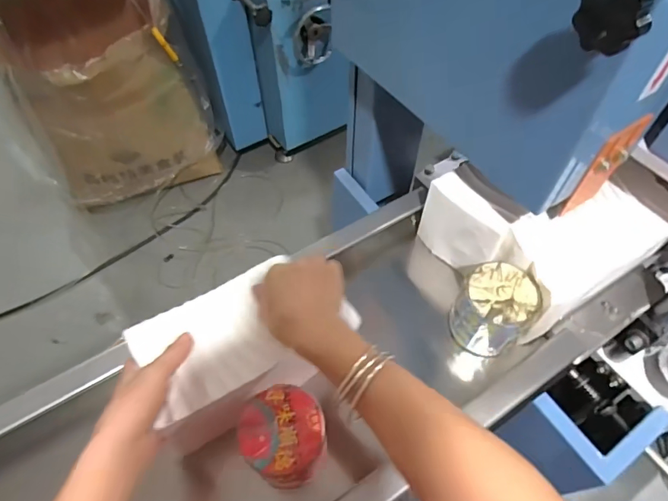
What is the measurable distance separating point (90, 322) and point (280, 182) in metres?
0.901

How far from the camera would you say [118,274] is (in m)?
1.622

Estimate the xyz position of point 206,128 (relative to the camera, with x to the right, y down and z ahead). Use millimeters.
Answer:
(-493, -472, 1697)

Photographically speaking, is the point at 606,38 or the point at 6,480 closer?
the point at 606,38

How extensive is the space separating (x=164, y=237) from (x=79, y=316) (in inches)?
16.00

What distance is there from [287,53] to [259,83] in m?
0.254

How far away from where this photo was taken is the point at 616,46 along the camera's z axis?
0.289m

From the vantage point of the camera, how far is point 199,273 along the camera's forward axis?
1705mm

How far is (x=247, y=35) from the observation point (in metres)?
1.480

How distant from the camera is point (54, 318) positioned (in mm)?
1555

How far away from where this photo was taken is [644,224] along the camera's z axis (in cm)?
52.6

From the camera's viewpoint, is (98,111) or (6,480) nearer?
(6,480)

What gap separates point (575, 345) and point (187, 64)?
1.553 meters

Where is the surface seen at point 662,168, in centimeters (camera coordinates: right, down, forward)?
(36.1, -9.0, 48.1)

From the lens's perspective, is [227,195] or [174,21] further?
[227,195]

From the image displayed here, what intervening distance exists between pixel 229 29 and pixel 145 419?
1.382 metres

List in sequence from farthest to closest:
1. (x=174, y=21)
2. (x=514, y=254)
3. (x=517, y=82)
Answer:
(x=174, y=21) → (x=514, y=254) → (x=517, y=82)

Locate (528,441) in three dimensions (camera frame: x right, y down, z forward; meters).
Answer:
(0.282, 0.278, 0.636)

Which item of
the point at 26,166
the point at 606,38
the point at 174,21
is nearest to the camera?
the point at 606,38

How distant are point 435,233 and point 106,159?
136.1 centimetres

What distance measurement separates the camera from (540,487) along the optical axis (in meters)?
0.283

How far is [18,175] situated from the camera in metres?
1.693

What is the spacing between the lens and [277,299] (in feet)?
1.303
